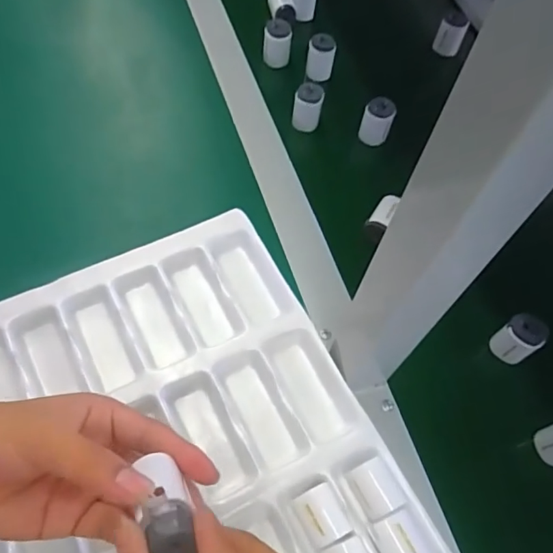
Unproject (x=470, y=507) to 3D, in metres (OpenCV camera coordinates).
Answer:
(0.193, 0.232, 0.494)

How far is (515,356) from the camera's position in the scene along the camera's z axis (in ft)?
1.418

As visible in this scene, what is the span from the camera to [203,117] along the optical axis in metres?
0.563

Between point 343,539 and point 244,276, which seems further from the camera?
point 244,276

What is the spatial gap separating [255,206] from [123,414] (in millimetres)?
311

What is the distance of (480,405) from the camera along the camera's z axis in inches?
20.68

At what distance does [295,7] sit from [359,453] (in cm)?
53.9

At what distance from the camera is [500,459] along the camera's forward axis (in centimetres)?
50.1

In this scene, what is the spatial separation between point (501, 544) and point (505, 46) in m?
0.468

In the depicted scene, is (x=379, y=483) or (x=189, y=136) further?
(x=189, y=136)

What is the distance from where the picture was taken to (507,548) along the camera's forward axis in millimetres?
467

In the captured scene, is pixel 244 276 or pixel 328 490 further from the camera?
pixel 244 276

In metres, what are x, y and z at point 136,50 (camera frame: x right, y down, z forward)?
(-0.167, -0.265, 0.617)

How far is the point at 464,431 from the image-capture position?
1.724 ft

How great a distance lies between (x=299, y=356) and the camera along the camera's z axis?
0.414 m

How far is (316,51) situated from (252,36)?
0.416 m

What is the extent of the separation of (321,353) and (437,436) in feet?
0.703

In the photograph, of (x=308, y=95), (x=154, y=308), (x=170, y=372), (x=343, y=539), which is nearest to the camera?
(x=343, y=539)

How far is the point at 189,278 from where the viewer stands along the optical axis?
45.0 cm

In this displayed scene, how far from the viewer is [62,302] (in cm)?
41.1

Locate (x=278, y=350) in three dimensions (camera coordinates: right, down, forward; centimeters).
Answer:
(0.1, 6.3, 41.8)

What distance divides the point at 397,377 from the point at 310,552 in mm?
265

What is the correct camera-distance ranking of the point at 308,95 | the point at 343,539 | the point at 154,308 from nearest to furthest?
the point at 343,539 < the point at 154,308 < the point at 308,95
